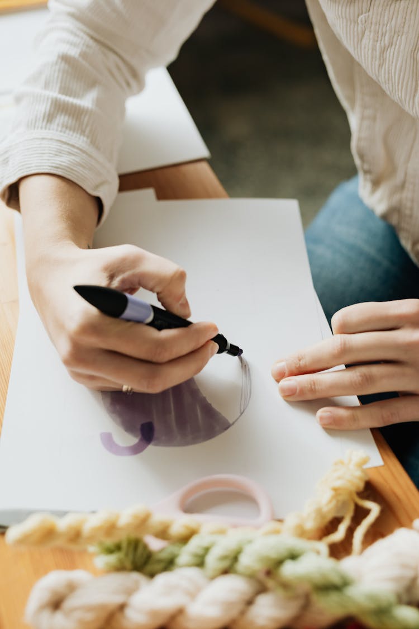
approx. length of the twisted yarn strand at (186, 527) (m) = 0.220
